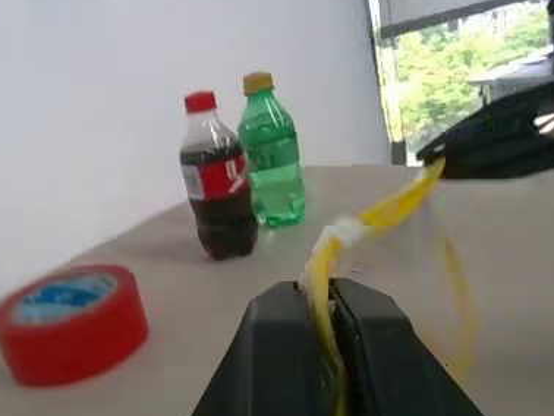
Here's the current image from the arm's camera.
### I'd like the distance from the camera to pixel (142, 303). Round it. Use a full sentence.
The estimated depth of pixel (142, 303) from the camera is 52 cm.

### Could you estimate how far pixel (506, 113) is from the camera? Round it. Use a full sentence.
Seen from the camera, pixel (506, 113) lies at a depth of 24 cm.

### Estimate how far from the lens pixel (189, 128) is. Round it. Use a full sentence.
The camera is separated from pixel (189, 128) by 55 cm.

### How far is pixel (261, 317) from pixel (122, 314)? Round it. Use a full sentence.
The distance from pixel (261, 317) to pixel (122, 314) is 39 cm.

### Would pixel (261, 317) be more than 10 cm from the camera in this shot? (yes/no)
no

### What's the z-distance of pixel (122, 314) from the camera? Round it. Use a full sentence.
Looking through the camera, pixel (122, 314) is about 44 cm away.

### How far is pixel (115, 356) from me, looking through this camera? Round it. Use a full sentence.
Along the camera's viewing axis, pixel (115, 356) is 42 cm out.

